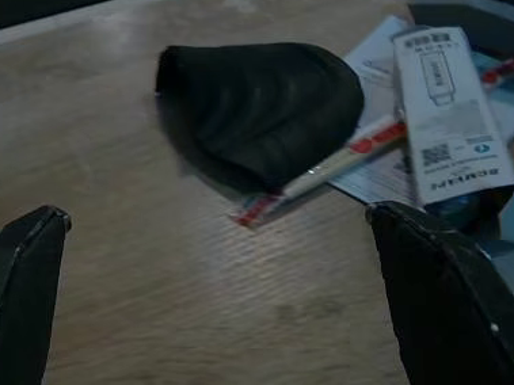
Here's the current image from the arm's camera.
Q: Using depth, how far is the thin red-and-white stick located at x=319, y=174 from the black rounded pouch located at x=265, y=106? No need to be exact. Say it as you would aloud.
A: Five centimetres.
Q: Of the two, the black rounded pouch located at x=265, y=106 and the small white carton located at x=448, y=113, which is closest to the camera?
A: The small white carton.
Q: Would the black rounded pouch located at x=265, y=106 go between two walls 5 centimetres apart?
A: No.
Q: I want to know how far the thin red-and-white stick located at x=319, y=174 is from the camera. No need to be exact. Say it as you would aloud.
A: Twenty-four centimetres.
